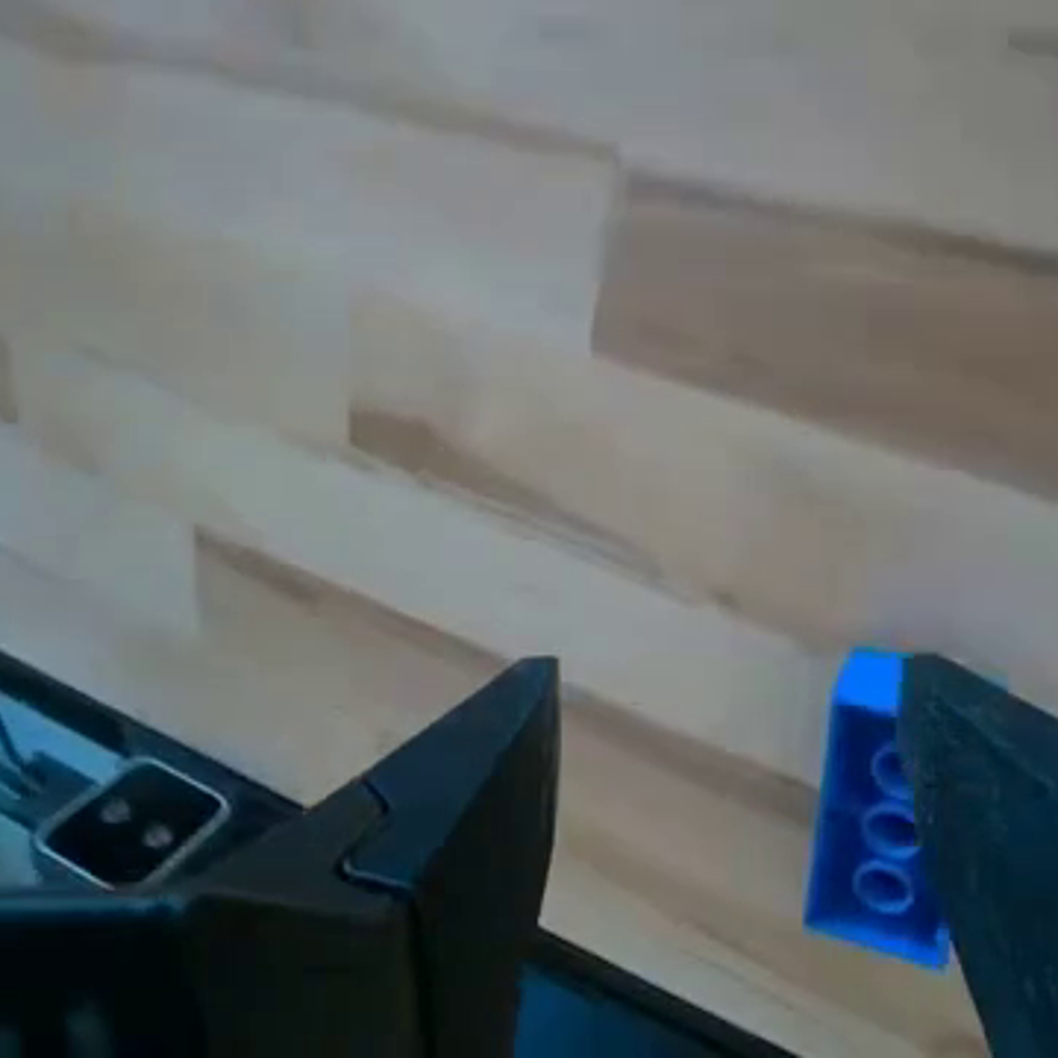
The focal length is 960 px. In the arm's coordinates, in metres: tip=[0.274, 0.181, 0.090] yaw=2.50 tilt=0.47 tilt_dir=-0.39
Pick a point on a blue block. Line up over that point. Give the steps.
Blue block: at (874, 841)
Spot straight below the gripper: (922, 420)
Offset right in the image ≈ 0.007 m (measured in the arm's xy plane; from this camera angle, the point appears left of the landing spot)
Offset up in the image ≈ -0.086 m
Image right, in the arm's axes = (cos(yaw), sin(yaw)) = (cos(2.50), sin(2.50)) = (-0.801, 0.598)
Image up, in the arm's axes = (-sin(yaw), cos(yaw)) = (-0.598, -0.801)
Move = offset right × image right + offset up × image up = 0.007 × (-0.801, 0.598) + (-0.086) × (-0.598, -0.801) = (0.046, 0.073) m
Target = tip + move = (0.274, 0.181) + (0.046, 0.073) = (0.320, 0.254) m
Length of the move = √(0.046² + 0.073²) = 0.086 m
Lined up before moving (within 0.02 m)? 0.086 ≥ 0.02, so no
